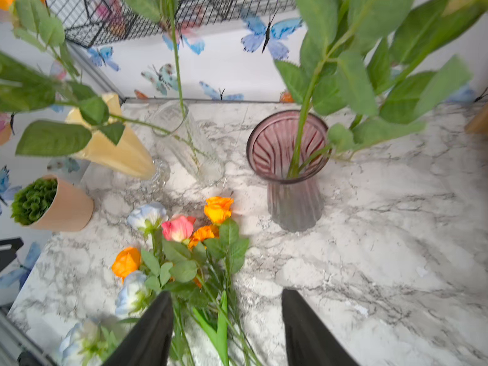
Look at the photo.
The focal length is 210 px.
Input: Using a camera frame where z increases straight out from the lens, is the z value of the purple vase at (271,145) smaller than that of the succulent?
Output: Yes.
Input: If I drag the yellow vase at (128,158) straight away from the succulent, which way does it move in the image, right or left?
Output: Right.
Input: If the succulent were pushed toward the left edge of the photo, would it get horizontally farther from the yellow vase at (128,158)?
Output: Yes.
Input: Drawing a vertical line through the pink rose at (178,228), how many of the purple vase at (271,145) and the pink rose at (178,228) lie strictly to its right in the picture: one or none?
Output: One.
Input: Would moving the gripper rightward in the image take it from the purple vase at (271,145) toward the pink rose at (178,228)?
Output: No.
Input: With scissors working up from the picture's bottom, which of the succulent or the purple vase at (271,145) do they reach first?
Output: The succulent.
